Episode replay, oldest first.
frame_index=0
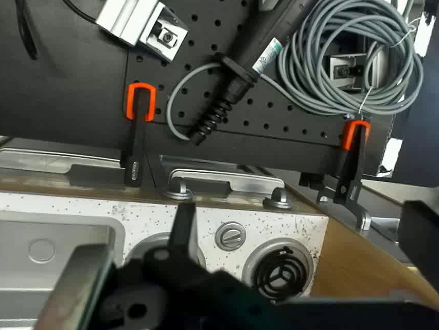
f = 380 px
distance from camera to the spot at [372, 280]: 22 in.
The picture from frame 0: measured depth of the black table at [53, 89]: 15 in.
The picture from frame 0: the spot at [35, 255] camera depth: 25 in.
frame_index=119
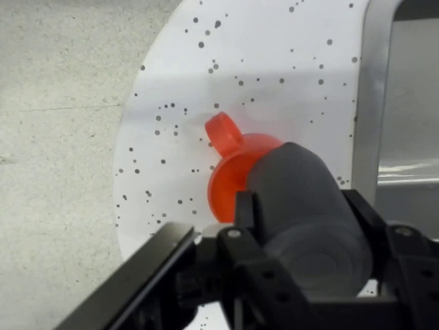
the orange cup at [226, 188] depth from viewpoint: 8 in.
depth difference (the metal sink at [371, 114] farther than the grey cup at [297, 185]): 3 in.
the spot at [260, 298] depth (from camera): 3 in.
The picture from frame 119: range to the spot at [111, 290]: 4 in.
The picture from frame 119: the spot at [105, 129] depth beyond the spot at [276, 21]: 26 in.
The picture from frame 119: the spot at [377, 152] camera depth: 9 in.
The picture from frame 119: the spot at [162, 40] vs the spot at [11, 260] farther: The spot at [11, 260].
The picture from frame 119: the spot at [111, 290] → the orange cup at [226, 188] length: 5 in.
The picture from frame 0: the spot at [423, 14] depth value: 17 in.
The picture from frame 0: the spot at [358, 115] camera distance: 18 in.
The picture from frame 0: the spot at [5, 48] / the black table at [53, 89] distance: 2 in.
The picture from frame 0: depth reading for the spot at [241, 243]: 25 in.
